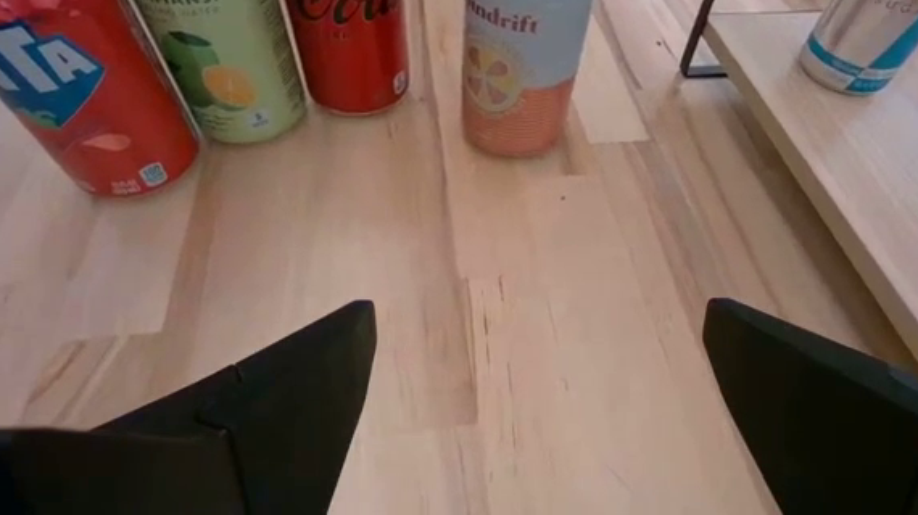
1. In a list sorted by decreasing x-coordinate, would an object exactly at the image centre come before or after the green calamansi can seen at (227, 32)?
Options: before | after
before
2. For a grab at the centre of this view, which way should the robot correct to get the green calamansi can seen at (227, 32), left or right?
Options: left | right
left
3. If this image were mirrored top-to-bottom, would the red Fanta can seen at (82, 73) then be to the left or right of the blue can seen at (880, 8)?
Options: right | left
left
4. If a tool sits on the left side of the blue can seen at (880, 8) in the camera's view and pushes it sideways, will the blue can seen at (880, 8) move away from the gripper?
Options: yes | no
yes
